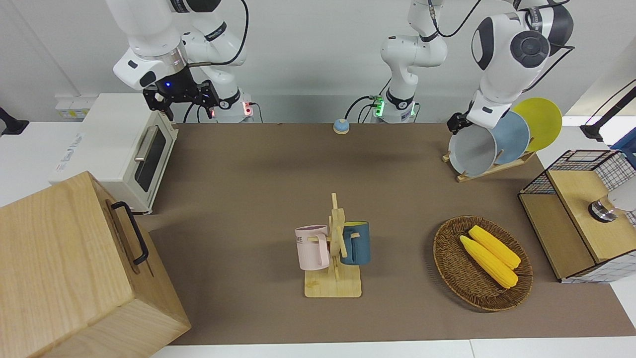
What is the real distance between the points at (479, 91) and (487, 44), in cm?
10.5
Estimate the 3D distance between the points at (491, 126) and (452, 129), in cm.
14.8
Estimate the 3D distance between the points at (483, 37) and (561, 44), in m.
0.155
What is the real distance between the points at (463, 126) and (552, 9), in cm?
30.8
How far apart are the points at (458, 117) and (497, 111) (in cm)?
11.9
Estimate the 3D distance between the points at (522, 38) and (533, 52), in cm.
3.4
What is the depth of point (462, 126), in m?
0.842
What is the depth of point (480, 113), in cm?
70.5
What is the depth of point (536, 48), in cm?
56.9
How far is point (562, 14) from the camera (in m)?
0.610
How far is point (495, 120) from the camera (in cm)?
69.8
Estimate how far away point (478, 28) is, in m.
0.662
